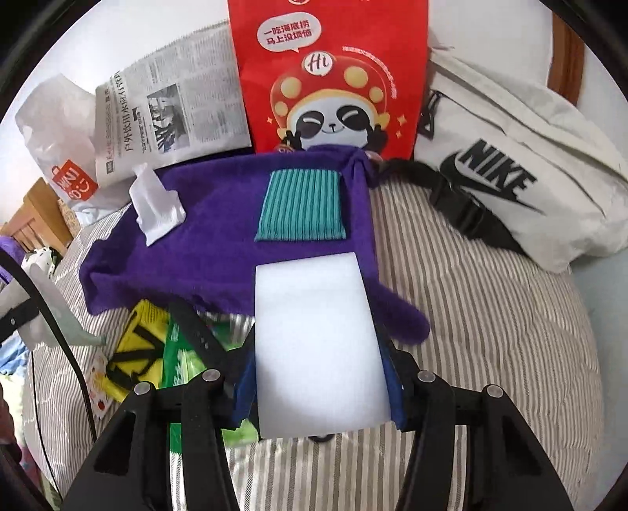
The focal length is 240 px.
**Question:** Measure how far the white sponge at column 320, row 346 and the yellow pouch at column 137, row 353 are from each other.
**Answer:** Approximately 7.2 inches.

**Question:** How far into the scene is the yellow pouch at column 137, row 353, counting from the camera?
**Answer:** Close to 6.3 inches.

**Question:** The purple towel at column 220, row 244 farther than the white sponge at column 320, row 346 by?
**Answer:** The purple towel at column 220, row 244 is farther by 6.2 inches.

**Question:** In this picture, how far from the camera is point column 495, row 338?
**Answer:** 6.8 inches.

